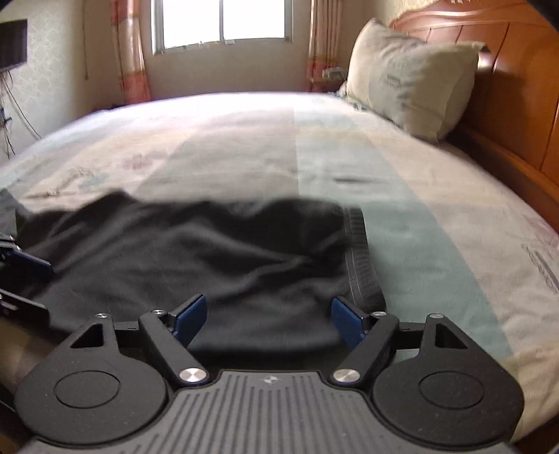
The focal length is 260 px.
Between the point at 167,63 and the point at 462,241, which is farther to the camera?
the point at 167,63

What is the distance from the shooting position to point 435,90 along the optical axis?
499mm

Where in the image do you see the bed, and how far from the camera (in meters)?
(349, 140), 0.526 meters

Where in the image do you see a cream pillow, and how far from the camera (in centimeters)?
[409,77], 54.9 centimeters

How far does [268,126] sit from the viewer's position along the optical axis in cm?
60.1

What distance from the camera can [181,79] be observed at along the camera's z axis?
2167mm

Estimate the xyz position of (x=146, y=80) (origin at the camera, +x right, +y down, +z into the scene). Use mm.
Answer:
(-1300, -1651, 2093)

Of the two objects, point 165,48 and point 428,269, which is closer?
point 428,269

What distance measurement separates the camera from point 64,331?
147 mm

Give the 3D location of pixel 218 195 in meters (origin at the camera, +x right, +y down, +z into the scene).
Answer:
(-0.067, -0.056, 0.320)

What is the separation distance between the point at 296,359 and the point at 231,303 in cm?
6.4

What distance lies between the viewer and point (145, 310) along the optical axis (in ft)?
0.580

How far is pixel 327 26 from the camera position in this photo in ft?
5.586

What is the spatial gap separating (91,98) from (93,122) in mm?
1656

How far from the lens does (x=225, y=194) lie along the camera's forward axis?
0.322m

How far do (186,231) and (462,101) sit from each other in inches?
28.74

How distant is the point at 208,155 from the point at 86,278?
316 millimetres

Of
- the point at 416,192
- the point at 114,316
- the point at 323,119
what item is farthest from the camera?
the point at 323,119

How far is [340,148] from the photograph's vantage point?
1.542 feet
